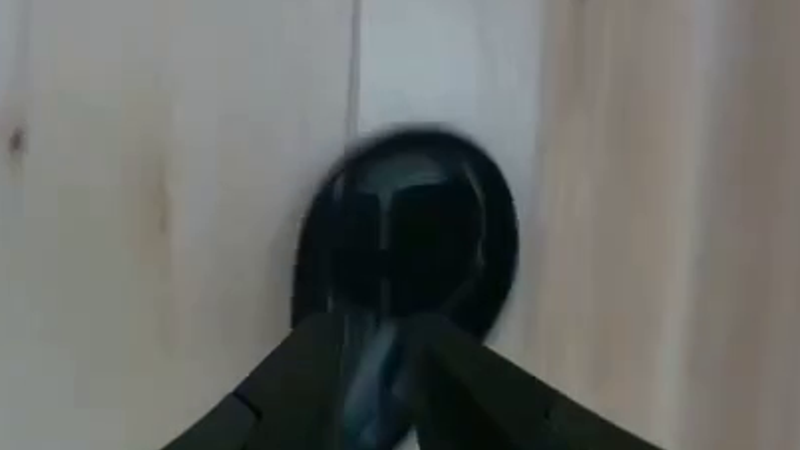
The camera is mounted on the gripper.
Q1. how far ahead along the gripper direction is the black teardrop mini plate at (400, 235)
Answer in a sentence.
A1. Along the tool axis, the black teardrop mini plate at (400, 235) sits beyond the tool tip by 4.1cm.

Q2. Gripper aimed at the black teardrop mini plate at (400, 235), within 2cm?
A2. Yes

